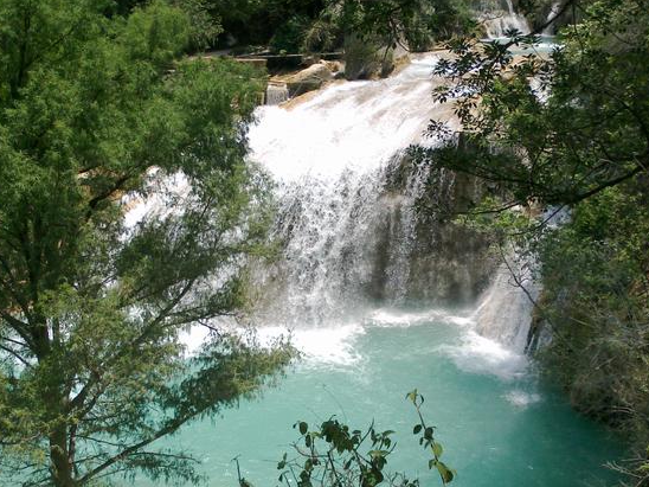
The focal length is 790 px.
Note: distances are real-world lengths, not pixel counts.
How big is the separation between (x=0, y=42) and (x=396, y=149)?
8.63 meters

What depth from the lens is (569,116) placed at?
4.99 metres

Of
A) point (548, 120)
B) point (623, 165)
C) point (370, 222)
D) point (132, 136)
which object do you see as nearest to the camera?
point (548, 120)

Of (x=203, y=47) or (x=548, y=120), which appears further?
(x=203, y=47)

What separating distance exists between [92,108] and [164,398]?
265cm

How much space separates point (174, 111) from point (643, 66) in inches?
156

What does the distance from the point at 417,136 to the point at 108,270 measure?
845 cm

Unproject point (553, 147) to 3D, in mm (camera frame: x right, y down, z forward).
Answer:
(1426, -597, 5003)

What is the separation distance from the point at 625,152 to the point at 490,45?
1.02 metres

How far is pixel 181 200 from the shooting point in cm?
768

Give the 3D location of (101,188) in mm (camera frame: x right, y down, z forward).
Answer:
(-2089, -510, 7291)

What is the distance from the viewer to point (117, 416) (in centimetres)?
668

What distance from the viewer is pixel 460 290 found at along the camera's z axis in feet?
47.0

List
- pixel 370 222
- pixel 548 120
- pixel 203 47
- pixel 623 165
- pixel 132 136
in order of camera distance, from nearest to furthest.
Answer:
pixel 548 120, pixel 623 165, pixel 132 136, pixel 370 222, pixel 203 47

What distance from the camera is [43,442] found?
736 cm

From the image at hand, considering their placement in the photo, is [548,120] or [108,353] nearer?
[548,120]

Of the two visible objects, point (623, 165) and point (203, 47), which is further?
point (203, 47)

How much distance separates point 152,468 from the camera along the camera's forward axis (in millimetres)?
6876

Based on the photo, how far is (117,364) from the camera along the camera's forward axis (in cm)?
643

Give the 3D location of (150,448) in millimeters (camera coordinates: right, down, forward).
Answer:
(-2208, 2607, 9896)

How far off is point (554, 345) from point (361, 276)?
576cm

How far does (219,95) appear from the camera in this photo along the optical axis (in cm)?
730

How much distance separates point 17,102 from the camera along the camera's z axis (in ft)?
21.0
